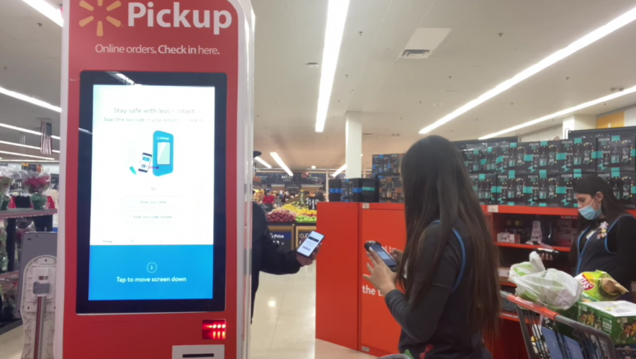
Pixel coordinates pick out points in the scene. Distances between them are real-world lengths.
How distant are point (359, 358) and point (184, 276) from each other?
3.53 m

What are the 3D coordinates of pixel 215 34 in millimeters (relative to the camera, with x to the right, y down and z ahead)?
(-352, -500, 1381)

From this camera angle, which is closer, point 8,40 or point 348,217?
point 348,217

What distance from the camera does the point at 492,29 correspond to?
5684 millimetres

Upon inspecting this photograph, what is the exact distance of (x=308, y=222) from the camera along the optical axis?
417 inches

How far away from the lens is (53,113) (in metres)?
11.6

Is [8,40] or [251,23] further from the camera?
[8,40]

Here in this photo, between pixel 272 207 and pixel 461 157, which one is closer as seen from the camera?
pixel 461 157

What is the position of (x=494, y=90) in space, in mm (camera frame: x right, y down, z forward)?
(3912, -1966, 8906)

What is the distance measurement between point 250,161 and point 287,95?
8.17 m

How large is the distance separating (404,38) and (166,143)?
5.44m

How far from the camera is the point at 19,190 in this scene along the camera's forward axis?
581cm

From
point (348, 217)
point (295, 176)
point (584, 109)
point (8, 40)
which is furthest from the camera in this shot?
point (295, 176)

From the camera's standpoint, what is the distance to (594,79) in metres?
7.98

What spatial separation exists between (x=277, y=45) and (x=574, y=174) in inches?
179

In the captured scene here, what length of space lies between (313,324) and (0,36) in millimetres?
6249

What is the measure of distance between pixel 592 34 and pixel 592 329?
5943 mm

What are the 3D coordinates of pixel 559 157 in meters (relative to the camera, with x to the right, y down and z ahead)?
(2.09, -0.19, 3.47)

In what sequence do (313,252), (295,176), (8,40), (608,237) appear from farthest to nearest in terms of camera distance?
(295,176), (8,40), (608,237), (313,252)

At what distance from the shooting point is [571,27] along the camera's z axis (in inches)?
221

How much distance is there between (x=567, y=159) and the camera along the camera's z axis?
3.43 m

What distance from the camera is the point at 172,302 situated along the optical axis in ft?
4.45

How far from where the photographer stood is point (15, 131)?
14.3m
